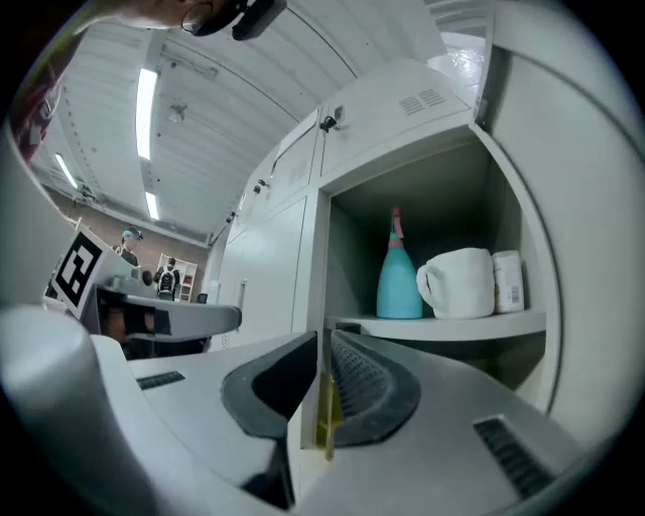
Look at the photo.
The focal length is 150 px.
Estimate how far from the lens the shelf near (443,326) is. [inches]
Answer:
5.2
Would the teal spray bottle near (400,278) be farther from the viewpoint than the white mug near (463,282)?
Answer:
Yes
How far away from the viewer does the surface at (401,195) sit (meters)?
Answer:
0.243
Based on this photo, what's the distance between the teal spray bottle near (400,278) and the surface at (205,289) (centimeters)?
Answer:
475.2
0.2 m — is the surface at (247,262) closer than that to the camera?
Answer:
No
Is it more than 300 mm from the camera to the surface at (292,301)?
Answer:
No
